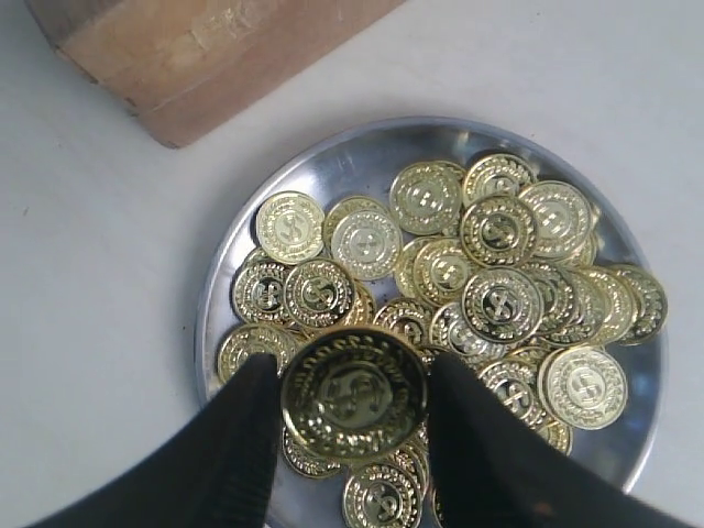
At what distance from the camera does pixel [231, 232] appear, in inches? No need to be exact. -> 10 in.
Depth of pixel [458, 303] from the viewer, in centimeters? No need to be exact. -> 25 cm.
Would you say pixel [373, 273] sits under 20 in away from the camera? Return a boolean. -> True
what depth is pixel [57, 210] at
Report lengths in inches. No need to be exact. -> 11 in.
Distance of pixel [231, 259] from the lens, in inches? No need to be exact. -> 10 in.
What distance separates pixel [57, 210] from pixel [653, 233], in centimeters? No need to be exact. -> 29 cm.
